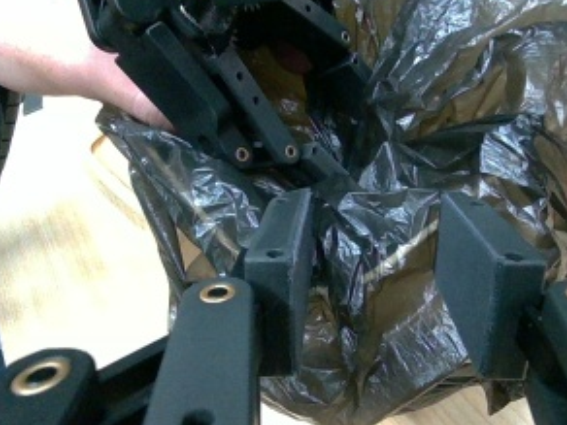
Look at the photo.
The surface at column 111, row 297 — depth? About 30.9 centimeters.
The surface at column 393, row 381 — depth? About 13.1 centimeters.
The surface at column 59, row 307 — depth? About 31.6 centimeters.
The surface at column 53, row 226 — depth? About 37.0 centimeters.
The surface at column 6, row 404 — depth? About 5.5 centimeters.
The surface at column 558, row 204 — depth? About 13.3 centimeters.
